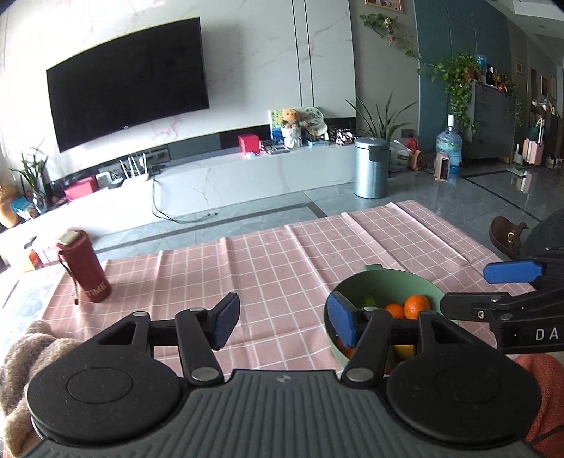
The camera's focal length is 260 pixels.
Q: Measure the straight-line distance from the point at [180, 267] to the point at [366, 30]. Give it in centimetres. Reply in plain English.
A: The direct distance between the point at [180, 267] and the point at [366, 30] works out to 227.3 centimetres.
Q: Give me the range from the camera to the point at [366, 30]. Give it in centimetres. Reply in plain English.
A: The point at [366, 30] sits 161.6 centimetres from the camera.
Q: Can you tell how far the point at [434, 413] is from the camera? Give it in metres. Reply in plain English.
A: Along the camera's viewing axis, the point at [434, 413] is 0.038 metres out.
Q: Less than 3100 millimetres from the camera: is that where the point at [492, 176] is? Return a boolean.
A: true
